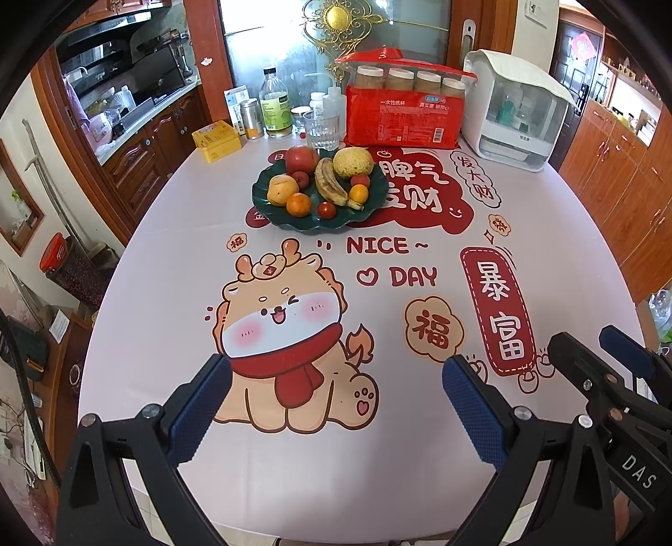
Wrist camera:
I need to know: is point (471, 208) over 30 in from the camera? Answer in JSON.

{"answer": false}

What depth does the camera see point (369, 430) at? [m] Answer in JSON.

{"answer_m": 0.239}

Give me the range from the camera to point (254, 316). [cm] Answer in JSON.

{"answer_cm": 31.9}

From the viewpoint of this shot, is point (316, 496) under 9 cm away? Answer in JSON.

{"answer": false}

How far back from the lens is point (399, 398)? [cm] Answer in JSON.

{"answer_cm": 25.8}

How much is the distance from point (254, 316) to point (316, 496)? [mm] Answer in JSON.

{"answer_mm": 232}

